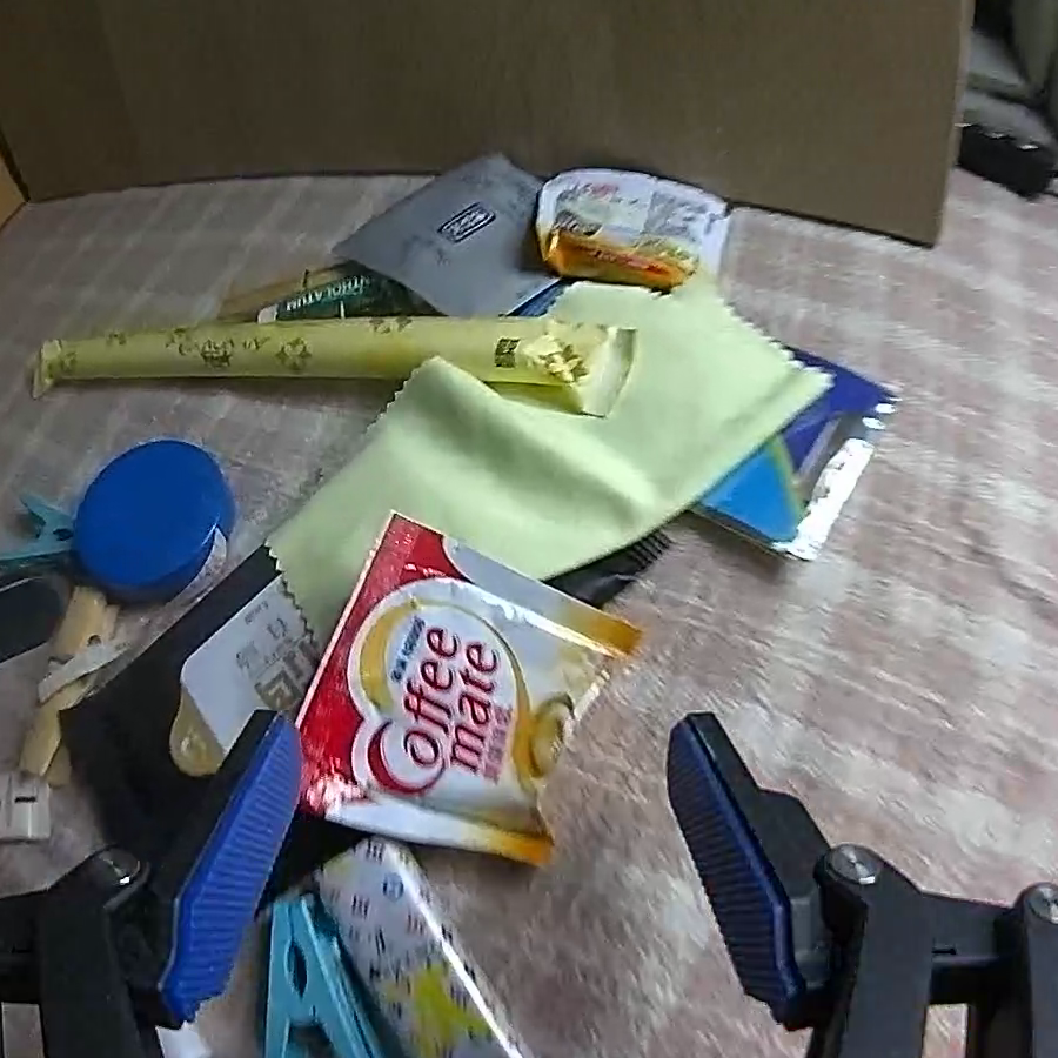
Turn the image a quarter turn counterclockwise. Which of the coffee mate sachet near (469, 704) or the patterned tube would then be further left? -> the coffee mate sachet
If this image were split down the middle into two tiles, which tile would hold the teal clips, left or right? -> left
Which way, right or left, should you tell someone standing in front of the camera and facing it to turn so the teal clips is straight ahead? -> right
